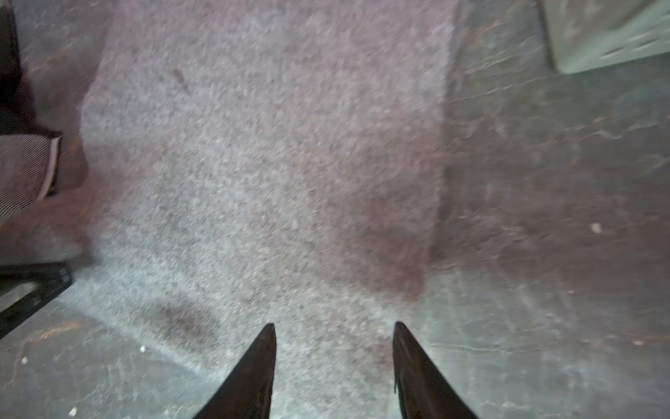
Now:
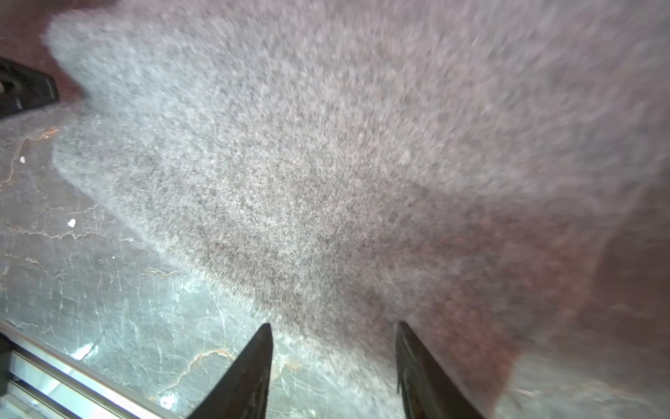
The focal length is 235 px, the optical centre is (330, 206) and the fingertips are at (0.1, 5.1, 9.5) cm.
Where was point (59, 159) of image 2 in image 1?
[59, 356]
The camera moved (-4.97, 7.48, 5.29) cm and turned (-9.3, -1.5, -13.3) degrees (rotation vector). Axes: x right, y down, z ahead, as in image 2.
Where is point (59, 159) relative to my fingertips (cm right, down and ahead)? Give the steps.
Same point in image 1: (59, 356)
Lens distortion: small, but non-square pixels can throw off triangulation
Estimated depth: about 19.9 cm
Right of the camera: about -23.1 cm
Down from the camera: about -3.7 cm
From the fingertips = (right, down, depth) - fingertips = (-23.1, -3.7, 19.9) - (0.1, 5.1, 9.5) = (-23.2, -8.8, 10.4) cm
Would closing now pinch that exact spot? no
